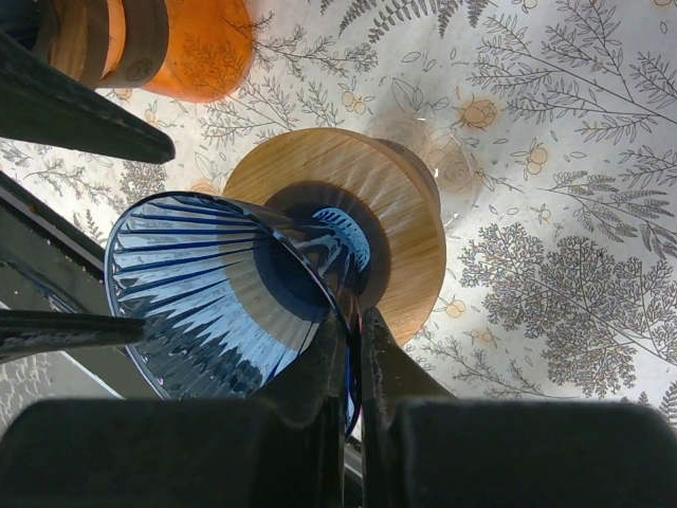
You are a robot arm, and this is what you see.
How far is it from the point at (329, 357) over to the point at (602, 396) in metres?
approx 0.289 meters
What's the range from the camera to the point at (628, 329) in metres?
Somewhere near 0.286 meters.
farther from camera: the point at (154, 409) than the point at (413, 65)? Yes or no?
no
